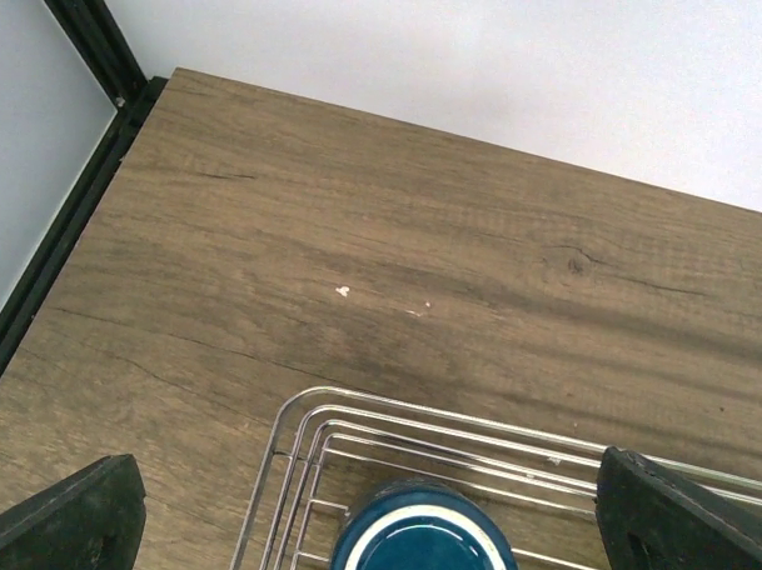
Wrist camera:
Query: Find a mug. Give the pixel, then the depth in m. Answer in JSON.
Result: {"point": [422, 555], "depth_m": 0.21}
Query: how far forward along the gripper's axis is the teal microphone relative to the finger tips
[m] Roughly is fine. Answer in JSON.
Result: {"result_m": null}
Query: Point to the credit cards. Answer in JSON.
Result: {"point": null}
